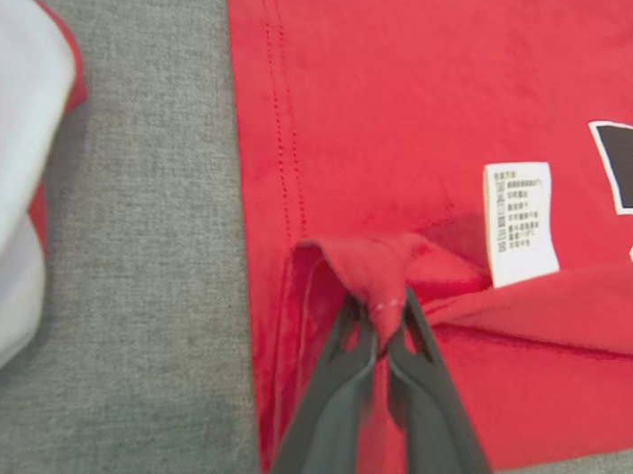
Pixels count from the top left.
farther from camera: the jersey at (422, 82) or the care label at (520, 222)? The jersey lies farther out.
The care label at (520, 222) length? My estimate is 0.033 m.
